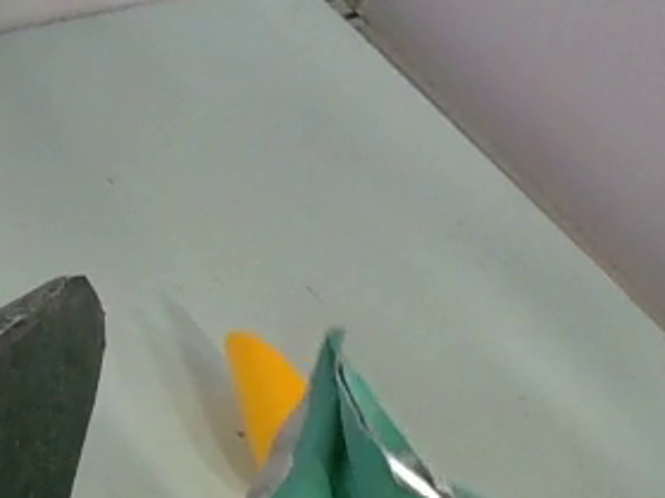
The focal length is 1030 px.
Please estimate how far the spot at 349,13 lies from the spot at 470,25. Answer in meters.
0.144 m.
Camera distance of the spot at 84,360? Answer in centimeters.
14.8 cm.
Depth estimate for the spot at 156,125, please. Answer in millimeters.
789 mm.
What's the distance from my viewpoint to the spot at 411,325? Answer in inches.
29.1 in.
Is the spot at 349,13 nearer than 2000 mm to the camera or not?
Yes.
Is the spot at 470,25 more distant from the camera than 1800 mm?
No.
